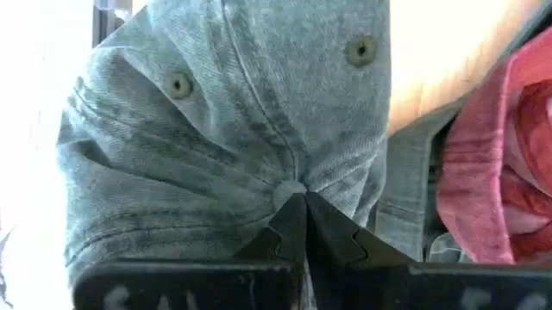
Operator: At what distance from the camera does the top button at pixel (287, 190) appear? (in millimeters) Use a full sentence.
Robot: From the lens, the top button at pixel (287, 190) is about 109 millimeters away.
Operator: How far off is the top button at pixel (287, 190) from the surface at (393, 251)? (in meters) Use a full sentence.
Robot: The real-world distance between the surface at (393, 251) and the top button at pixel (287, 190) is approximately 0.052 meters.
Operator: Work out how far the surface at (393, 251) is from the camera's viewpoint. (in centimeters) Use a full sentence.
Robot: The distance from the camera to the surface at (393, 251) is 6.3 centimeters.
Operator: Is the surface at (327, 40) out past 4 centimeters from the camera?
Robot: Yes
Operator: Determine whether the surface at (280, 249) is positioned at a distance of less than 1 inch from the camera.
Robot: No
